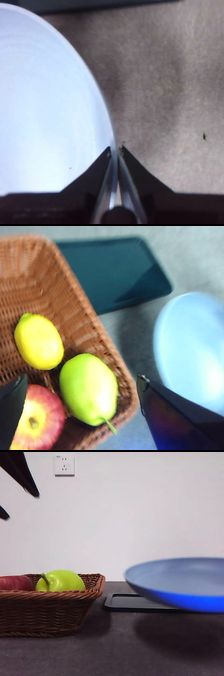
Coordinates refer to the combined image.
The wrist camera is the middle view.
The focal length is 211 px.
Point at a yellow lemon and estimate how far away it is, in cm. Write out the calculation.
Location: (38, 341)
Edge pixels: (24, 314), (52, 368)
Apparent size = sqrt((52 - 24)^2 + (368 - 314)^2) = 61 px
Physical size ≈ 7.8 cm
Distance from the camera = focal length * physical size / apparent size = 211 * 7.8 / 61 = 27.0 cm
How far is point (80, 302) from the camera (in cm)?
30.1
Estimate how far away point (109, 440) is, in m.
0.310
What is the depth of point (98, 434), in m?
0.242
